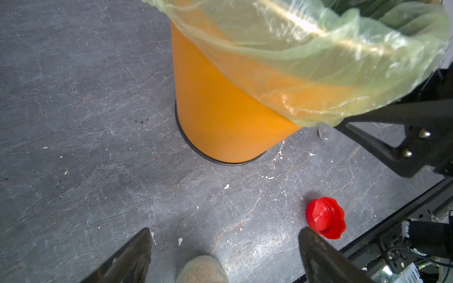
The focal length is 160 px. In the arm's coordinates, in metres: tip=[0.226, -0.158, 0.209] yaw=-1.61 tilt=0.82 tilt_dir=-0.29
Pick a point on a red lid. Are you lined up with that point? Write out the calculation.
Red lid: at (326, 218)
Where the gripper would land if it went straight down: (195, 210)
Offset right in the picture ≈ 0.273 m
Offset up in the picture ≈ -0.020 m
Picture right, in the arm's axes = (cos(yaw), sin(yaw)) = (cos(-1.61), sin(-1.61)) = (-0.039, -0.999)
Picture up, in the arm's axes = (-sin(yaw), cos(yaw)) = (0.999, -0.039)
Move = offset right · picture right + offset up · picture up = 0.273 · (-0.039, -0.999) + (-0.020) · (0.999, -0.039) = (-0.031, -0.272) m
New position = tip + move = (0.226, -0.158) + (-0.031, -0.272) = (0.195, -0.430) m
Distance to move = √((-0.031)² + (-0.272)²) = 0.274 m
Lined up (within 0.02 m)? 0.274 ≥ 0.02, so no
